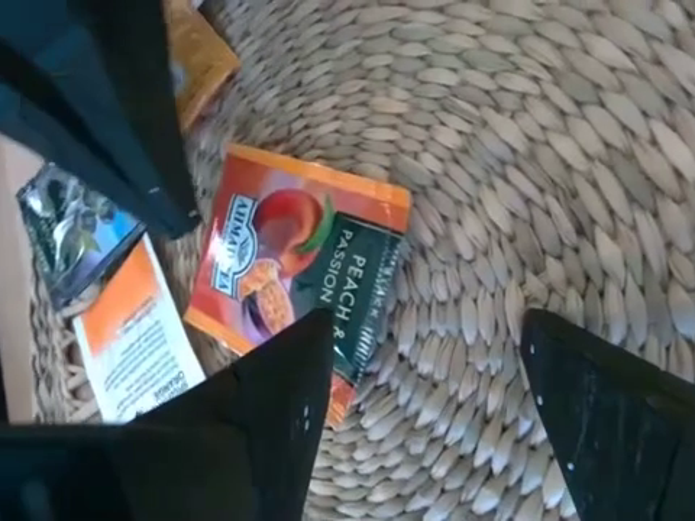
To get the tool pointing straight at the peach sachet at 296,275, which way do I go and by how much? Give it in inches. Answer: 1.5 inches left, 0.1 inches up
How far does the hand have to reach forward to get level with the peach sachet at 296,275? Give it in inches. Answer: About 1.1 inches
